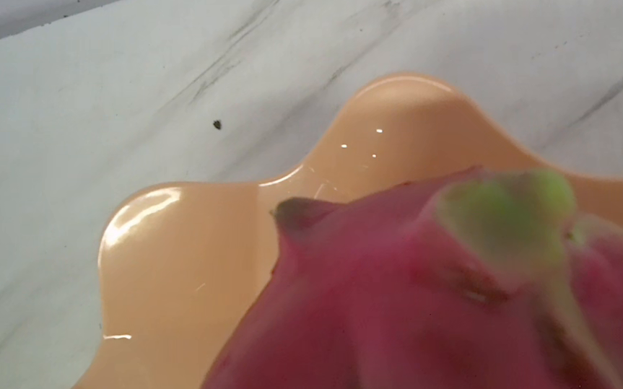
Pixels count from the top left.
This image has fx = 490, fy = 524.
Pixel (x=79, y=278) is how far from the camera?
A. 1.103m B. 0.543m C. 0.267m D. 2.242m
C. 0.267m
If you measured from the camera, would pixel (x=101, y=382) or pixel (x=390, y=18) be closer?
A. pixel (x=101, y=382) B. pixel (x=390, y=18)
A. pixel (x=101, y=382)
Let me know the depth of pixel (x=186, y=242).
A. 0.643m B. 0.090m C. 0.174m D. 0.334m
C. 0.174m
